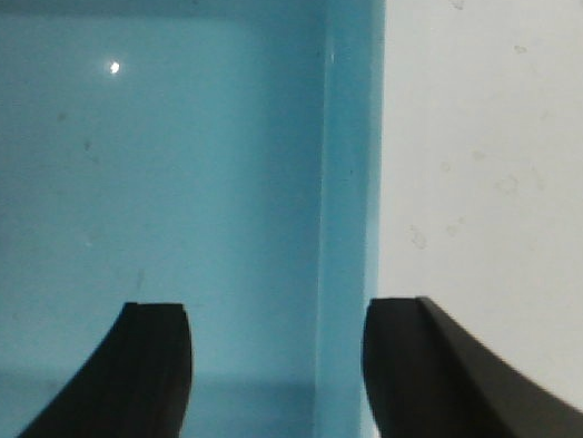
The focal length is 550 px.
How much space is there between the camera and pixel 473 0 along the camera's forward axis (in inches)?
10.57

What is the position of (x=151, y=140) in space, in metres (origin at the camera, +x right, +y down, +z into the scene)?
(-0.066, -0.037, 0.256)

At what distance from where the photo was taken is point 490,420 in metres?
0.074

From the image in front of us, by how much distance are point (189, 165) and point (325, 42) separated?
87 mm

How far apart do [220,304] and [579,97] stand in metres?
0.199

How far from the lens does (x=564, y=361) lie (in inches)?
10.70

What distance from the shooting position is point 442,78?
0.880 ft

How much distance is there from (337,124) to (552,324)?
139 millimetres

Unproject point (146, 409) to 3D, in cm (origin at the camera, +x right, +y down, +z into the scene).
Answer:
(-2.2, 2.8, 8.3)

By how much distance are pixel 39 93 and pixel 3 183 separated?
0.149 feet

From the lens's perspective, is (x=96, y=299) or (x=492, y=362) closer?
(x=492, y=362)

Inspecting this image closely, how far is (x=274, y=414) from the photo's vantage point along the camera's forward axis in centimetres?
25.9

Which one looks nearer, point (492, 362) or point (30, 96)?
point (492, 362)

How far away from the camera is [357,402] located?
0.837 ft

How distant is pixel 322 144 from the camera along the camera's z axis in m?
0.260

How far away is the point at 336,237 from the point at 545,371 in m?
0.117

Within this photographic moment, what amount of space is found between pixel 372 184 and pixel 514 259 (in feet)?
0.252

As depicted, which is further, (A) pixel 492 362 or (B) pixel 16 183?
(B) pixel 16 183

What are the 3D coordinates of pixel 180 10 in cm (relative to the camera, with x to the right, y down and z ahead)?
(-5.2, -9.9, 25.5)

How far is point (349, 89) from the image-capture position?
0.856ft

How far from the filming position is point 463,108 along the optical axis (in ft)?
0.881
